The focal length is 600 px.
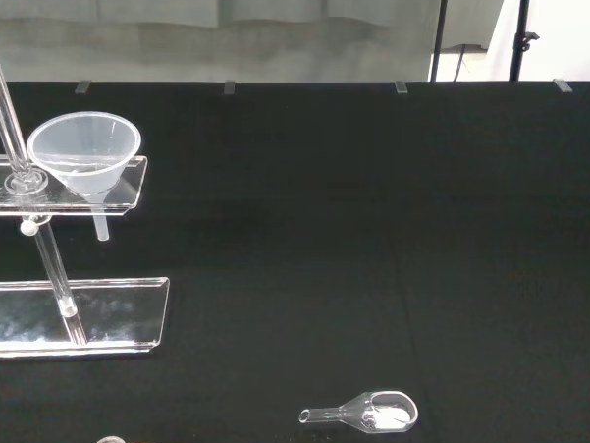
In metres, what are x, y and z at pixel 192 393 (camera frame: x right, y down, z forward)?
(-0.097, 0.163, 0.571)

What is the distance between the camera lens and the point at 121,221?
0.761 meters

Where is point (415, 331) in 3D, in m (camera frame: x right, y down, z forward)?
(0.128, 0.117, 0.636)

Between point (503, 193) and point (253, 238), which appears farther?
point (503, 193)

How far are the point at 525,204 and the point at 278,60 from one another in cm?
76.7

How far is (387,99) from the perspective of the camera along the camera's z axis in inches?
40.25

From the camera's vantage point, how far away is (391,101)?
1.017 metres

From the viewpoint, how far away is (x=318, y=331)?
63.1cm

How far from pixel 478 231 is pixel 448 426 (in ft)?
0.951

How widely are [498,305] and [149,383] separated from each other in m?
0.380

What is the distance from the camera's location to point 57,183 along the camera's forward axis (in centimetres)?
52.1

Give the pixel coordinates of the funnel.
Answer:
[84, 154]

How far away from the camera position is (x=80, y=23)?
1277 millimetres

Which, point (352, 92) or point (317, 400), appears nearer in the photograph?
point (317, 400)

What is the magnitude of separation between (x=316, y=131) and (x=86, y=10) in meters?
0.601

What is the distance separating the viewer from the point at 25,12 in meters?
1.226

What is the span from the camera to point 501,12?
150.0 cm

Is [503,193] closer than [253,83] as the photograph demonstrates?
Yes
